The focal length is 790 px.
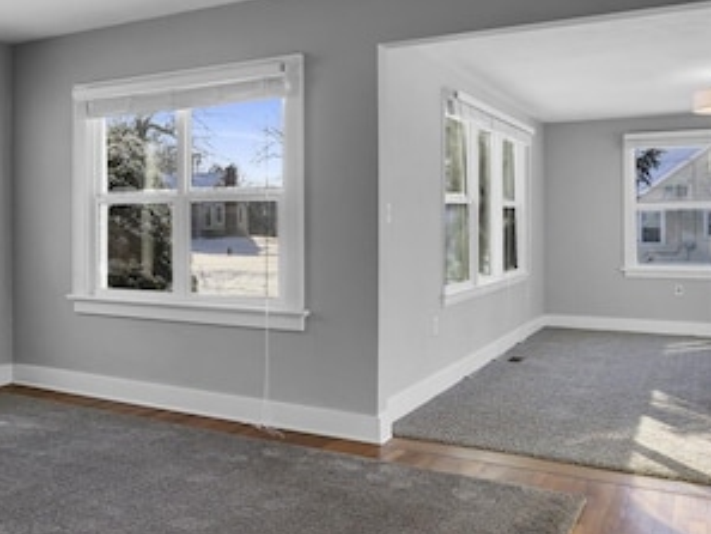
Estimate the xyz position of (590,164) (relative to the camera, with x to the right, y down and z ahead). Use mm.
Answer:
(2440, -1106, 8819)

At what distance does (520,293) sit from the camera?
25.9 ft

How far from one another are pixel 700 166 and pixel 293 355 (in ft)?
18.9

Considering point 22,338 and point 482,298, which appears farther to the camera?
point 482,298

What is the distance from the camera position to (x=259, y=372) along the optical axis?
181 inches

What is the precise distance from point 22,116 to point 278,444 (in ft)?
9.83

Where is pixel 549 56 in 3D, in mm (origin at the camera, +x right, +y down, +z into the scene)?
(1276, -1423, 5516)

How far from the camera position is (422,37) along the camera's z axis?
4.08 metres

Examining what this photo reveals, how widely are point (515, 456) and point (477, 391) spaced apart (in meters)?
1.37

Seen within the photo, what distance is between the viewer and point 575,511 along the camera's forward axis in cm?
336

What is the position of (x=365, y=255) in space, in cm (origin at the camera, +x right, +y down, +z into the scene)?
(4, -7, 429)

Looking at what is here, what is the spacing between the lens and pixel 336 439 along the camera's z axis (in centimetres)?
432

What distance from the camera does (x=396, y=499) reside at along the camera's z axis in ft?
11.1

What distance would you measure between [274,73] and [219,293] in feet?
4.48

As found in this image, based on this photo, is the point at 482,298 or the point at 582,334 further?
the point at 582,334

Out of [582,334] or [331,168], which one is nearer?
[331,168]

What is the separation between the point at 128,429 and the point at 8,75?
8.98 feet

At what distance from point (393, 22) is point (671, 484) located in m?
2.55

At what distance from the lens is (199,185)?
4.86 metres

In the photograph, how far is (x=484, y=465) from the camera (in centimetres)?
394

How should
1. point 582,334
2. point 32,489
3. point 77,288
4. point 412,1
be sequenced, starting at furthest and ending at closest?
1. point 582,334
2. point 77,288
3. point 412,1
4. point 32,489

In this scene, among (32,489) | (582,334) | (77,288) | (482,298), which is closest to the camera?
(32,489)

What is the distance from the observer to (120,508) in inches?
123
